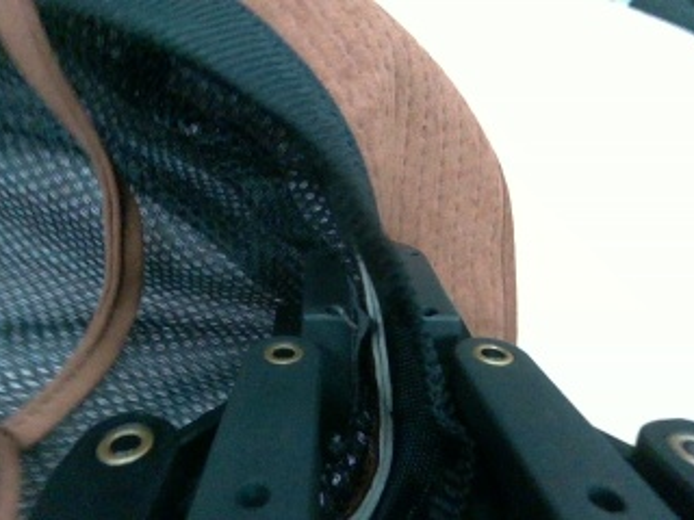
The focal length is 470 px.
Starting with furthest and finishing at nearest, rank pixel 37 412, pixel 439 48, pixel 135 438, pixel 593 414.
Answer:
pixel 439 48 → pixel 593 414 → pixel 37 412 → pixel 135 438

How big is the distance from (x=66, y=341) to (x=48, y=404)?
0.055 feet

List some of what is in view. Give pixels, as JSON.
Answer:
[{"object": "brown brim", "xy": [430, 131]}]

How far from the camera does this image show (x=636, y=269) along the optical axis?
8.25 inches

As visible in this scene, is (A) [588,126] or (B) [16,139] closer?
(B) [16,139]

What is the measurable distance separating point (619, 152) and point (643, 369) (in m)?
0.114

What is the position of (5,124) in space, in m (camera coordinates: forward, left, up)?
(0.118, 0.091, 0.036)

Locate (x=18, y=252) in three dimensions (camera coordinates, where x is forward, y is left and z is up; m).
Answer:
(0.117, 0.086, 0.002)

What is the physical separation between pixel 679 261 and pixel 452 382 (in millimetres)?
197

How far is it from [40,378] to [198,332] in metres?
0.037

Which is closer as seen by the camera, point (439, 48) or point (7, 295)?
point (7, 295)

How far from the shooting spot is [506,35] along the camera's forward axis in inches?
10.60

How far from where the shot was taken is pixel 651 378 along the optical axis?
7.29 inches

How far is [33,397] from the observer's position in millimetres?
100

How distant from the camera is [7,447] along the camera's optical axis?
91 mm

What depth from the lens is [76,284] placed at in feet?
0.385

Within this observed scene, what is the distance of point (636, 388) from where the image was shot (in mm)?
181

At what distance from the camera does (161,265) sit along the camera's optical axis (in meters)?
0.124
